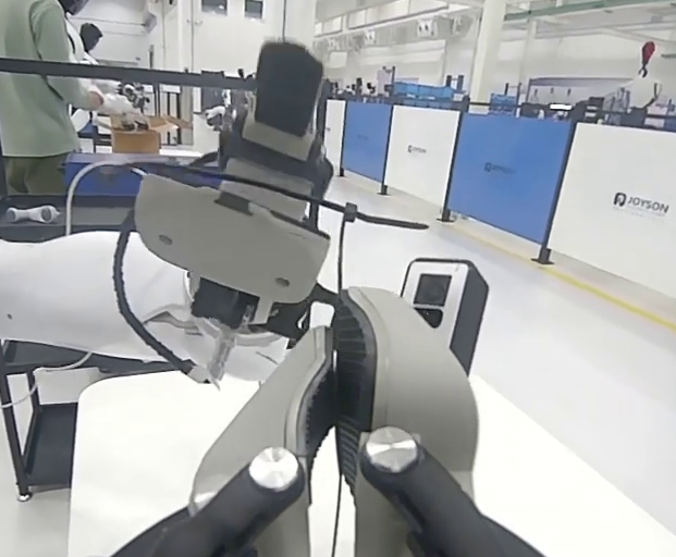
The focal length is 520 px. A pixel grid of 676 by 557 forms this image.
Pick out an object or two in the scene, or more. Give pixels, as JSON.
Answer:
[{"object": "zip tie", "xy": [351, 212]}]

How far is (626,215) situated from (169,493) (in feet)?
12.263

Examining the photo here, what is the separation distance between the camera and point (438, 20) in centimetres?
579.4

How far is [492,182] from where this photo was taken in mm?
4621

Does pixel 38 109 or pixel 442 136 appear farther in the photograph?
pixel 442 136

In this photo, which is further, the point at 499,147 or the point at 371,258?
the point at 499,147

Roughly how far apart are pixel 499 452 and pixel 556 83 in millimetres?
5997

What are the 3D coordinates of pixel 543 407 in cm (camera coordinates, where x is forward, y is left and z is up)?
(214.8, -88.3, -53.4)

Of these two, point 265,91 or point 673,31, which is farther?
point 673,31

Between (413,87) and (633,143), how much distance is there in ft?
9.016

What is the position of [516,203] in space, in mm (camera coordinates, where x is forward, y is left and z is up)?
(4431, -1535, 615)

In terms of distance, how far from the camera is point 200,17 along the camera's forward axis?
5893 millimetres

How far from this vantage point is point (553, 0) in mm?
5772

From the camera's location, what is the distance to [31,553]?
3.958 feet

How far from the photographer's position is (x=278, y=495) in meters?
0.077

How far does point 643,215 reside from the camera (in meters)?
3.419

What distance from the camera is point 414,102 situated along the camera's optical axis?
5.390m

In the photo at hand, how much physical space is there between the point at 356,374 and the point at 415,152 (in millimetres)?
5510
